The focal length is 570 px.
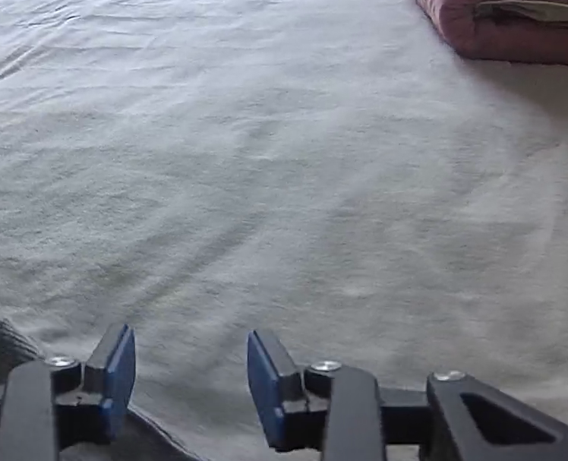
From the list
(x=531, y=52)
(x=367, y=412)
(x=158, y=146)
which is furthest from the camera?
(x=531, y=52)

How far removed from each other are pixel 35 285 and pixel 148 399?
93mm

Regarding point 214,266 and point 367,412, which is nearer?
point 367,412

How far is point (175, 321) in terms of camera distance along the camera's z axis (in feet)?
0.800

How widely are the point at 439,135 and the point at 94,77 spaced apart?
12.15 inches

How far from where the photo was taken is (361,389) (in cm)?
9.2

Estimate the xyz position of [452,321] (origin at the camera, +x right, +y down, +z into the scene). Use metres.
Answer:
(0.076, 0.041, 0.244)

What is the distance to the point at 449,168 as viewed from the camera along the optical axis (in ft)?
1.154

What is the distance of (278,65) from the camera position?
1.651 feet

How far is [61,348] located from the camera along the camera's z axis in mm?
224

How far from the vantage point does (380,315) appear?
248 mm

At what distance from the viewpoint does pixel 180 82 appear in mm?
475

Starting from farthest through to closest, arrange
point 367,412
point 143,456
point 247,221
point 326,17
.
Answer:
point 326,17 → point 247,221 → point 143,456 → point 367,412

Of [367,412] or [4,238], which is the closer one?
[367,412]

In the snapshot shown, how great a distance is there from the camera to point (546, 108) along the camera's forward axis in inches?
17.38

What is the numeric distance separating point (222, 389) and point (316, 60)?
37.7 cm

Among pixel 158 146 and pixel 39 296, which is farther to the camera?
pixel 158 146

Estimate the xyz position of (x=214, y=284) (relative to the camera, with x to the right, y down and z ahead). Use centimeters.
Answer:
(-3.3, 2.6, 26.5)

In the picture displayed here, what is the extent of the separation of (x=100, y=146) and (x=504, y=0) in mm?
426

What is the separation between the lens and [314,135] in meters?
0.387

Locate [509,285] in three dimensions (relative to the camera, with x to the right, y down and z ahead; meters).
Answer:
(0.113, 0.028, 0.264)

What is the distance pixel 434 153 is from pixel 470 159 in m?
0.025

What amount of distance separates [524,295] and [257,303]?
0.130 m
